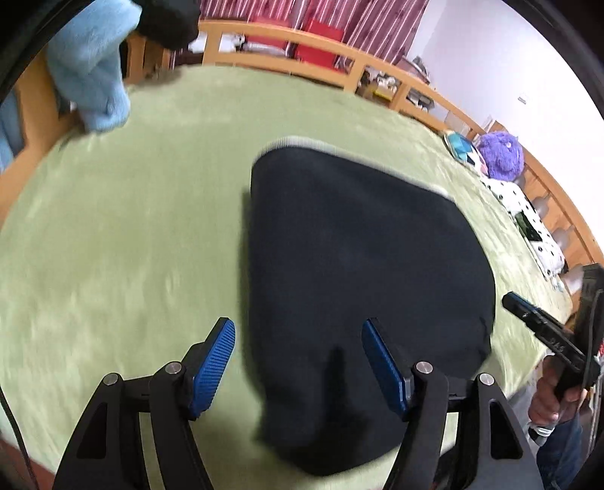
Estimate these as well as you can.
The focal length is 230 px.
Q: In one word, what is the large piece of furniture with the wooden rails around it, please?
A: Bed
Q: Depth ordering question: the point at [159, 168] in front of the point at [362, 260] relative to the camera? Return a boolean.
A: false
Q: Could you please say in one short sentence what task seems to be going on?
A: Someone seems to be folding or arranging a black cloth item using handheld grippers.
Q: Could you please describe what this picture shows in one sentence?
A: A wide-angle view shows a black piece of fabric lying on a green-covered bed with wooden rails, with black and blue gripper fingers in the foreground and a hand holding a black device at the right.
